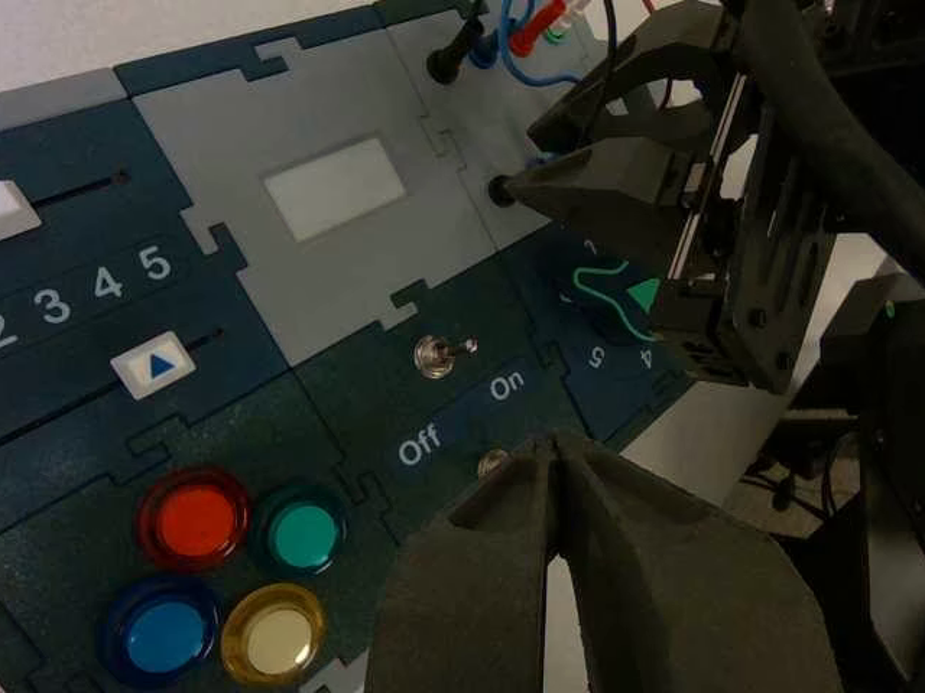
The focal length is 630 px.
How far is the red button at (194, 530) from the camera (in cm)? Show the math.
Real size ≈ 3.0 cm
Opposite edges: (187, 471), (199, 568)
Size in pixels = √((199 − 187)² + (568 − 471)²) = 98 px
Distance = focal length × real size ÷ size in pixels = 630 × 3.0 ÷ 98 = 19.3 cm
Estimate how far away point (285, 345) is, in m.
0.22
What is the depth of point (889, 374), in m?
0.38
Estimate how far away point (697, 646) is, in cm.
6.9
